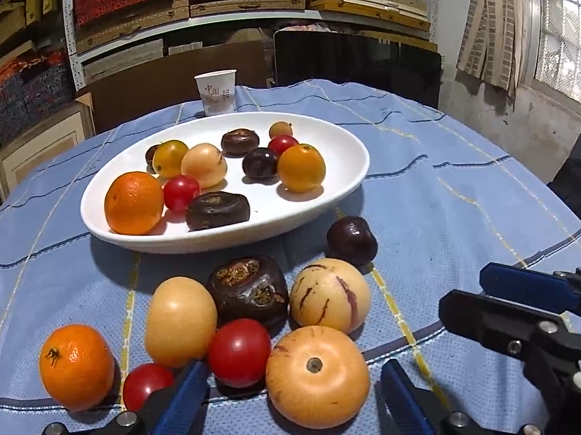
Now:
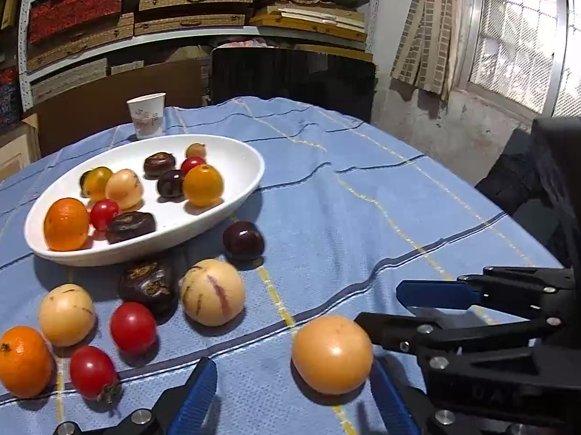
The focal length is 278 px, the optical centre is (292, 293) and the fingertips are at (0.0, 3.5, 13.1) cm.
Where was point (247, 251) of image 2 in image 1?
[362, 251]
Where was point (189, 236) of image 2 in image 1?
[289, 228]
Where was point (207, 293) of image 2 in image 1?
[336, 298]
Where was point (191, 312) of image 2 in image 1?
[308, 320]
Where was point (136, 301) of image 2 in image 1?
[244, 315]
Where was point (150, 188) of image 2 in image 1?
[234, 167]
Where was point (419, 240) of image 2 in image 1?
[521, 251]
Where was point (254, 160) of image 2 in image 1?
[353, 145]
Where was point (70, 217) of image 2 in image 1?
[140, 193]
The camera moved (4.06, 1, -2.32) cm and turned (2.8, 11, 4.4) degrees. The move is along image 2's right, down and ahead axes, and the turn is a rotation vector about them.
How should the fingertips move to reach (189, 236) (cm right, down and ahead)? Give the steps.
Same point in image 1: (289, 228)
Lens distortion: too large to triangulate
Depth by eye ≈ 18.6 cm
Right of the camera ≈ -7.4 cm
Down from the camera ≈ -4.0 cm
From the fingertips = (right, down, depth) − fingertips = (-7.4, -4.0, 18.6) − (0.0, 3.5, 13.1) = (-7.4, -7.5, 5.5) cm
Is that point where the fingertips would close? no
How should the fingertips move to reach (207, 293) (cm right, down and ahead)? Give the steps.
Same point in image 1: (336, 298)
Lens distortion: small
With the camera's turn undone = (336, 298) rotated by (-2.8, -11, -4.4) degrees = (283, 310)
Parallax in x = 283 − 207 = 76 px
Pixels from centre = 283 − 292 = -9 px
Depth = (focal length × move right − pixels from centre × move ahead) ÷ parallax = (278 × 4.06 − (-9) × (-2.32)) ÷ 76 = (1128.68 − 20.88) ÷ 76 = 1107.8 ÷ 76 = 14.6 cm
Right of the camera = (x − centre x) × depth ÷ focal length = (207 − 292) × 14.6 ÷ 278 = -4.5 cm
Down from the camera = (y − centre y) × depth ÷ focal length = (293 − 293) × 14.6 ÷ 278 = 0.0 cm
From the fingertips = (right, down, depth) − fingertips = (-4.5, 0.0, 14.6) − (0.0, 3.5, 13.1) = (-4.5, -3.5, 1.5) cm
Is that point where the fingertips would close? no
